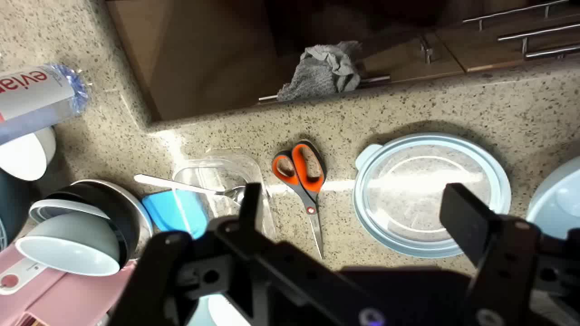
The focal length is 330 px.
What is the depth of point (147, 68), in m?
0.56
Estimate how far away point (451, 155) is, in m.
0.41
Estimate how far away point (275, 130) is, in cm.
46.9
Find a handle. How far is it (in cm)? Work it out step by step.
Pixel: (150, 180)
Edges: (133, 177), (215, 193)
Size in the image = sqrt((215 - 133)^2 + (193 - 177)^2) = 84 px
Actual size: about 11.8 cm
Distance from the camera = focal length * actual size / size in the image = 330 * 11.8 / 84 = 46.4 cm
